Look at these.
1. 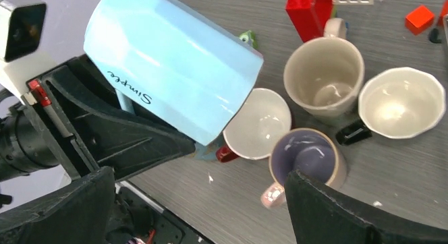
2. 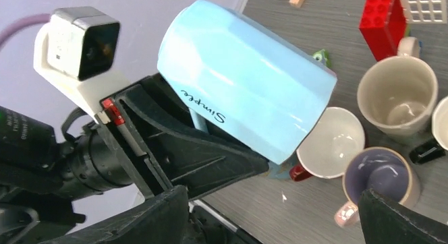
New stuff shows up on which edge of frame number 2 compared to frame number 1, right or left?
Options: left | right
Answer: left
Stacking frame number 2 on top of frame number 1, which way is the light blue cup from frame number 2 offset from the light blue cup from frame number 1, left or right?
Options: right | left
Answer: right
